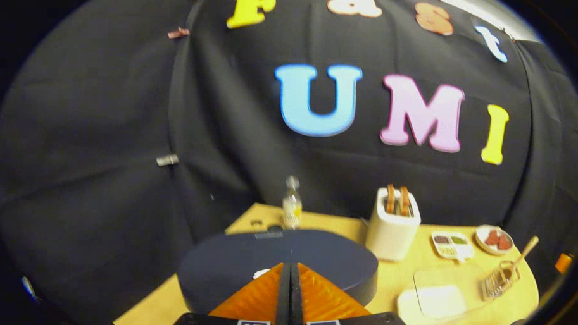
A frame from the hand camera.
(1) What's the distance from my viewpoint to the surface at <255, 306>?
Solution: 2.8 in.
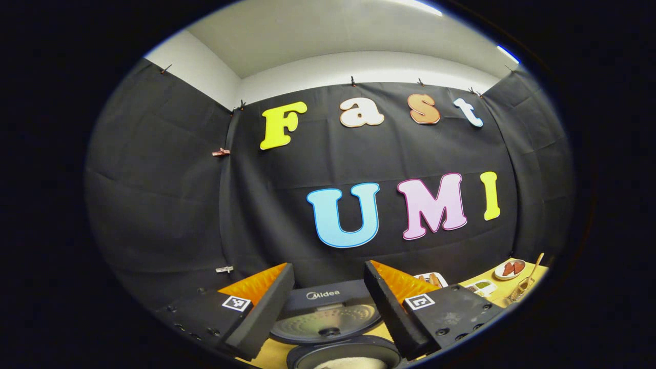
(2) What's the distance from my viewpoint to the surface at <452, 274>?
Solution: 20.3 in.
